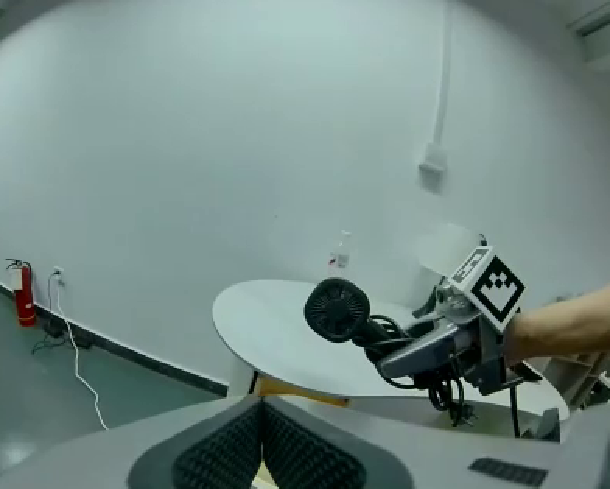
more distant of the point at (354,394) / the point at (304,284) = point at (304,284)
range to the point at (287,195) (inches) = 35
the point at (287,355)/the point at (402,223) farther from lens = point at (402,223)
